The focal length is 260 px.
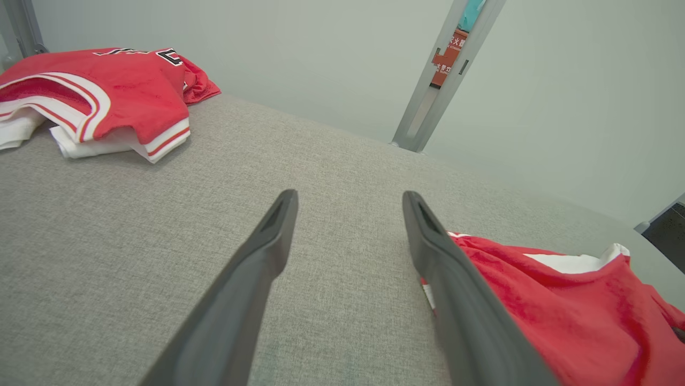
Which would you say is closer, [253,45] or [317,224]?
[317,224]

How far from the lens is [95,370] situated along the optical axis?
0.13 m

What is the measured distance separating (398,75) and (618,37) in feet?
1.66

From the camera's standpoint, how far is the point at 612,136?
2.303 feet

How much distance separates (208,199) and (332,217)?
4.46 inches

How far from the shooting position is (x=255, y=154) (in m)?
0.30

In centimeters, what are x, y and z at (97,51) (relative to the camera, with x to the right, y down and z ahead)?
(-30.8, -16.4, 30.9)

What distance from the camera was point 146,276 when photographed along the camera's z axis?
0.562 ft

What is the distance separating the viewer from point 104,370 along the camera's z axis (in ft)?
0.43

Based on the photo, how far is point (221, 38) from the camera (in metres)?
0.62

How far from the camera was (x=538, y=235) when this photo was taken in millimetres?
339

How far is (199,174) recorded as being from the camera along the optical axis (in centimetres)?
25.2

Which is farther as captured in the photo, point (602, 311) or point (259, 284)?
point (602, 311)

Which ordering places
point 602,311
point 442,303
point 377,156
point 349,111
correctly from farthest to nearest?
point 349,111 → point 377,156 → point 602,311 → point 442,303

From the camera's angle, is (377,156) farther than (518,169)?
No

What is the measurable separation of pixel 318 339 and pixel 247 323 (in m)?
0.13

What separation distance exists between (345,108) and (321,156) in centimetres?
40.8

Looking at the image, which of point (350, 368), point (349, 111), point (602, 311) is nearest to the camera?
point (350, 368)

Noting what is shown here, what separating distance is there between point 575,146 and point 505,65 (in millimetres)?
342

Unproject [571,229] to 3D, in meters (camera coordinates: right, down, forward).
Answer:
(0.345, 0.070, 0.385)

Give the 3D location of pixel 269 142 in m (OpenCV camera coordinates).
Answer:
(-0.092, -0.051, 0.328)

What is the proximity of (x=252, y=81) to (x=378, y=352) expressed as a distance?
26.63 inches

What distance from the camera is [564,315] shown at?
21.3cm
